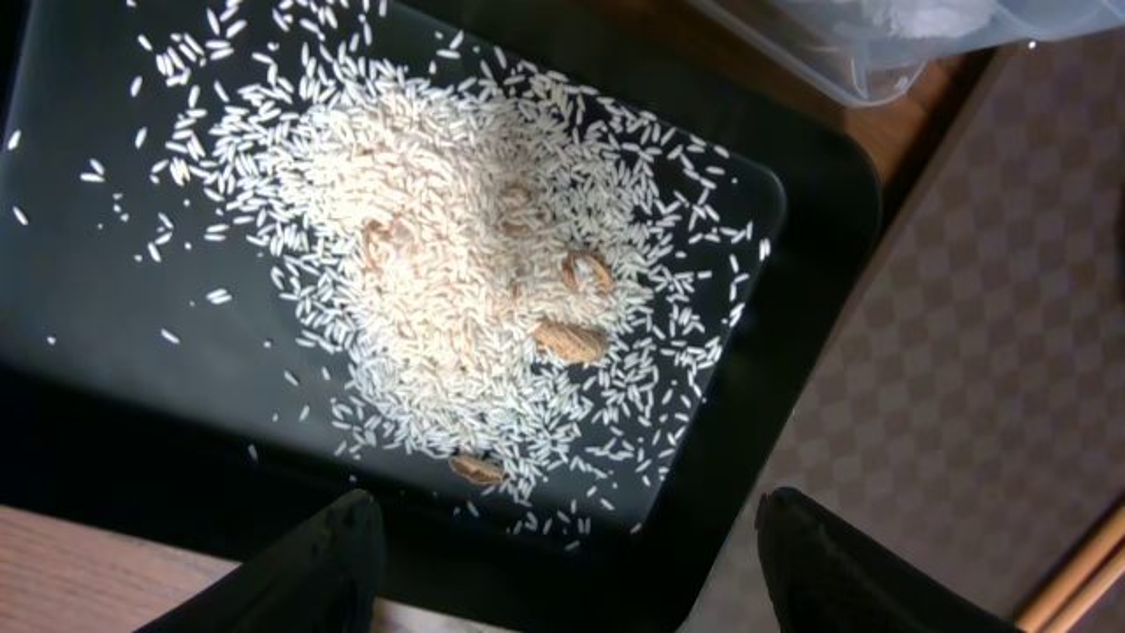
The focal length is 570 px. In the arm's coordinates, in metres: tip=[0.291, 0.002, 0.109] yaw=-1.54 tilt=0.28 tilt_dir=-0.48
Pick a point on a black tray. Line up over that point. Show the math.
Black tray: pixel (143, 473)
Going straight down, the gripper lands at: (520, 346)
Error right in the picture ~ -0.125 m
Error up in the picture ~ -0.037 m
Picture right, in the arm's axes = (cos(yaw), sin(yaw)) = (cos(-1.54), sin(-1.54)) = (0.031, -1.000)
Picture up, in the arm's axes = (-sin(yaw), cos(yaw)) = (1.000, 0.031)
Move = error right * picture right + error up * picture up = -0.125 * (0.031, -1.000) + (-0.037) * (1.000, 0.031) = (-0.041, 0.124) m
Goal = tip + move = (0.291, 0.002) + (-0.041, 0.124) = (0.250, 0.126) m
Length of the move = sqrt((-0.041)**2 + 0.124**2) = 0.131 m
Lined up to begin with (within 0.02 m)? 0.131 >= 0.02, so no
